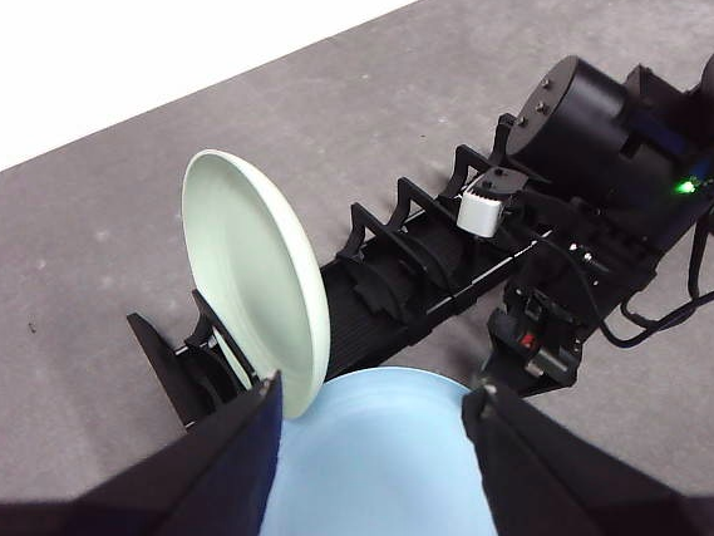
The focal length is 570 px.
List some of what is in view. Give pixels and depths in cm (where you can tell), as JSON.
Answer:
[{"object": "rack", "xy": [405, 269]}, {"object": "green plate", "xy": [256, 289], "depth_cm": 45.7}, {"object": "blue plate", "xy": [380, 477], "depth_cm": 42.0}]

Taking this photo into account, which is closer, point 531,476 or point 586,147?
point 531,476

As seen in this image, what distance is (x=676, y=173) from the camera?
281mm

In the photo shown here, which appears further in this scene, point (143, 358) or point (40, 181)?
point (40, 181)

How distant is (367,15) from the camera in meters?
0.888

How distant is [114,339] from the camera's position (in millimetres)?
530

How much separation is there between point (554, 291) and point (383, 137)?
1.309 ft

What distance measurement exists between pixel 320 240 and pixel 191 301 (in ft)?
0.460

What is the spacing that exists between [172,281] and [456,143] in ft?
1.154

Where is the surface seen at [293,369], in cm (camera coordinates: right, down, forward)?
(-4.8, 7.6, 42.8)

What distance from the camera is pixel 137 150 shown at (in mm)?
723

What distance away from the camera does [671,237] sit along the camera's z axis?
0.303 metres

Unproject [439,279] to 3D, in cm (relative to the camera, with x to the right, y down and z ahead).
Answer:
(7.1, 1.0, 48.3)

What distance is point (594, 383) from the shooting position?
44.7cm

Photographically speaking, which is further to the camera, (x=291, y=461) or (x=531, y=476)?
(x=291, y=461)

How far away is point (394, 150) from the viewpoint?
2.206 ft

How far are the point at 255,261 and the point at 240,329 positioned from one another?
0.068 meters

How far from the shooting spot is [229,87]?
802mm
